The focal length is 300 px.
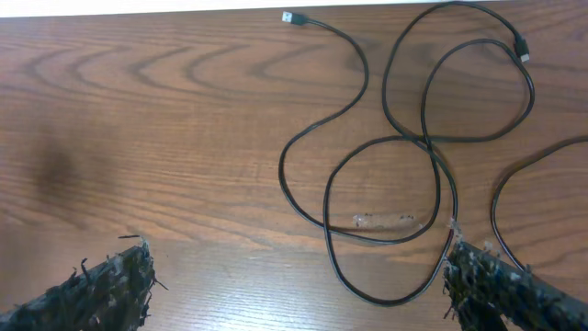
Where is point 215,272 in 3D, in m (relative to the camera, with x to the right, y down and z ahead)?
(-0.098, 0.140, 0.383)

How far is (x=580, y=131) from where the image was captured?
35.3 centimetres

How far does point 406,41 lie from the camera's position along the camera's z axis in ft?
1.34

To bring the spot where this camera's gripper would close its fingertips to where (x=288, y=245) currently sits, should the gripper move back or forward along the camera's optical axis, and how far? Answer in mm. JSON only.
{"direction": "forward", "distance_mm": 282}

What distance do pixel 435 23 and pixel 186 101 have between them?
0.37 m

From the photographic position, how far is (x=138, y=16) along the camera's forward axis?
484mm

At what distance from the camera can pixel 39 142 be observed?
464 mm

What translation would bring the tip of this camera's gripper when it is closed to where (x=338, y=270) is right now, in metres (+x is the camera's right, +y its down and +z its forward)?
(0.058, 0.095, 0.266)

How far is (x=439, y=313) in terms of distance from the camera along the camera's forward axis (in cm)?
33.7

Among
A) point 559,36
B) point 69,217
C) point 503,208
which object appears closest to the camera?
point 503,208

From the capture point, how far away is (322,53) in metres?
0.42

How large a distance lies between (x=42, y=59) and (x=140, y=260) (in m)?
0.59

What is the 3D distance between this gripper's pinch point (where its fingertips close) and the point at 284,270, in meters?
0.29

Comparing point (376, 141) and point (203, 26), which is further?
point (203, 26)

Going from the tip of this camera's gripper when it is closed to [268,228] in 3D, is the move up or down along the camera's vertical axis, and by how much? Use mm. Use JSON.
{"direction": "down", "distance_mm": 48}

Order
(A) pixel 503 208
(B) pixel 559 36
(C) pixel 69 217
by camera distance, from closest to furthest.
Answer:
(A) pixel 503 208 → (B) pixel 559 36 → (C) pixel 69 217

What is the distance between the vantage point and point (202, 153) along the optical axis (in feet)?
1.38

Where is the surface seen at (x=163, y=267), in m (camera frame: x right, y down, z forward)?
(-0.171, 0.137, 0.395)

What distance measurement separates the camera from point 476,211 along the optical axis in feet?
1.16

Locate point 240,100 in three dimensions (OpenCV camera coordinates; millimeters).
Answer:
(-73, -91, 428)

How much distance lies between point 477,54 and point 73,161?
0.59 metres

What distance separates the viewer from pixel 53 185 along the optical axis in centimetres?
44.5

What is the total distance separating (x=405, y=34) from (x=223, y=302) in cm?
43.1

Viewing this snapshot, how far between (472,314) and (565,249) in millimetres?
362

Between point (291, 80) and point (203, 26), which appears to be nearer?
point (291, 80)

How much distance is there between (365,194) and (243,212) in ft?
0.52

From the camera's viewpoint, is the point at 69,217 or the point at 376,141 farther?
the point at 69,217
